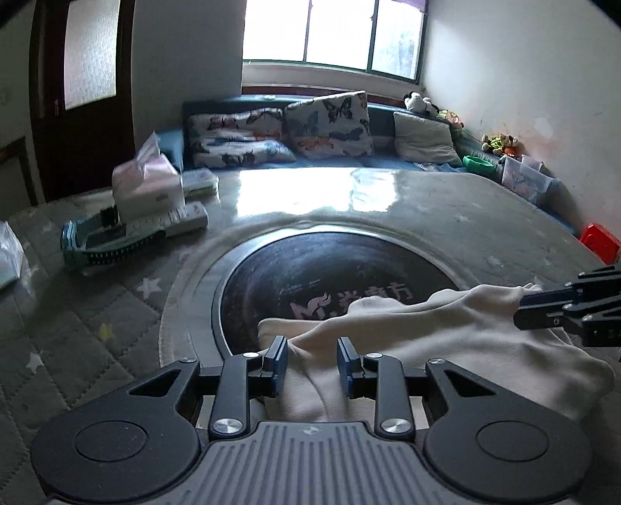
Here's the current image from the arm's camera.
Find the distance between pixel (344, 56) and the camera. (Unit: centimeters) 226.6 cm
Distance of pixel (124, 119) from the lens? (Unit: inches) 58.3 in
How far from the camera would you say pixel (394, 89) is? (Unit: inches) 97.7 in
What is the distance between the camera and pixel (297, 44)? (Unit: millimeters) 2066 mm
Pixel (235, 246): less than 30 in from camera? yes
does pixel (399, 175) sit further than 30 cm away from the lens yes
